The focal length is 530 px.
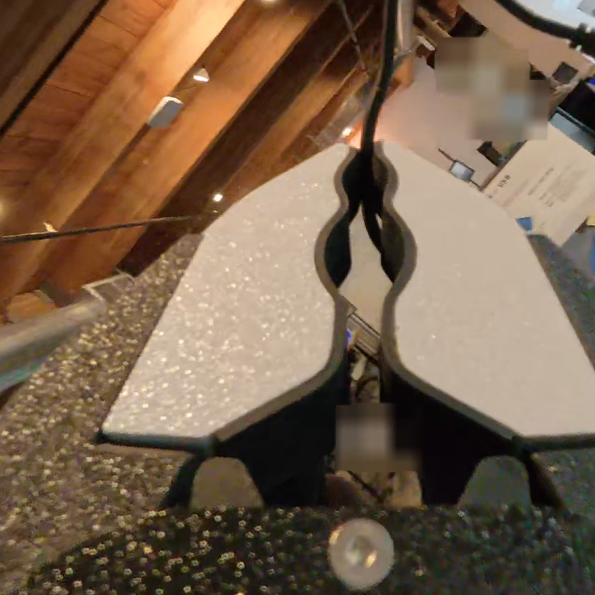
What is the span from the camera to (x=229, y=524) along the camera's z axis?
58mm

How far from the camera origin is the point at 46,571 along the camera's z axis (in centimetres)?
5.9

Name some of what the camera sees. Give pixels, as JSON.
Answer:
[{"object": "thin black cable", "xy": [389, 31]}]

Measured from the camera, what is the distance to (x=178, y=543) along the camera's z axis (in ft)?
0.188

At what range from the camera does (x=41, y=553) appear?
6.2 centimetres

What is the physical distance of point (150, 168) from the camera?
491.1cm

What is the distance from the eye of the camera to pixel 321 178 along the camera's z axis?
0.352 feet

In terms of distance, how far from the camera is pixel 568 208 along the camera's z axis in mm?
650

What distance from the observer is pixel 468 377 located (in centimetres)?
7.0
